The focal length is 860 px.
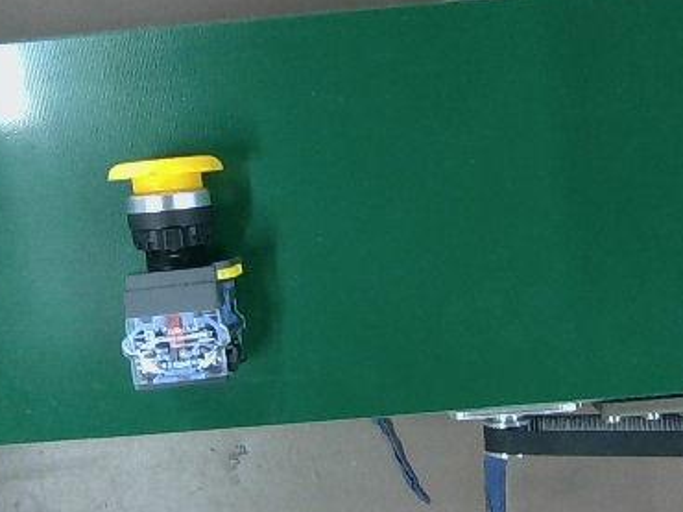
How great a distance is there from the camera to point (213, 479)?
0.40 metres

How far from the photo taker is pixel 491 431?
1.150ft

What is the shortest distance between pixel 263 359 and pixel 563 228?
12.2 cm

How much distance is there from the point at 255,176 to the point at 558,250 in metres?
0.12

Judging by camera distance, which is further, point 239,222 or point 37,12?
point 37,12

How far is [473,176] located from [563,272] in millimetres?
49

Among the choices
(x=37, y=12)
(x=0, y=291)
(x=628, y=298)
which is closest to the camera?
(x=628, y=298)

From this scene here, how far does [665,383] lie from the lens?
12.19 inches

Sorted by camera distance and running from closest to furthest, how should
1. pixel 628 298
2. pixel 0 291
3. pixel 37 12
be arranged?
pixel 628 298 < pixel 0 291 < pixel 37 12

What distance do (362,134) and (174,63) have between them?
0.07 meters

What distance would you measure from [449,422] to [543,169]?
0.14m

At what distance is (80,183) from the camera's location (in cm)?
32.6

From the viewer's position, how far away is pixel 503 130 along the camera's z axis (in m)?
0.31

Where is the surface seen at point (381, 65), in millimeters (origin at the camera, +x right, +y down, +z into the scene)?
(15, -70, 314)

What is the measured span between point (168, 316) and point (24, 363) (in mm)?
66

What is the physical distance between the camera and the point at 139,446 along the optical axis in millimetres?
402

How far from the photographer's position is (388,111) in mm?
315

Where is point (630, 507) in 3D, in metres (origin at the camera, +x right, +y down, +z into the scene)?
(0.131, 0.114, 0.385)

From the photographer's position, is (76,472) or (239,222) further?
(76,472)

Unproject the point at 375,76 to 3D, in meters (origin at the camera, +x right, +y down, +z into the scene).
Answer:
(0.013, -0.066, 0.315)

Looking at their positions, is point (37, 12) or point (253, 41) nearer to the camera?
point (253, 41)

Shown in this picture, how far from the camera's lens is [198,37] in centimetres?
31.9

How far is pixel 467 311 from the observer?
12.43 inches
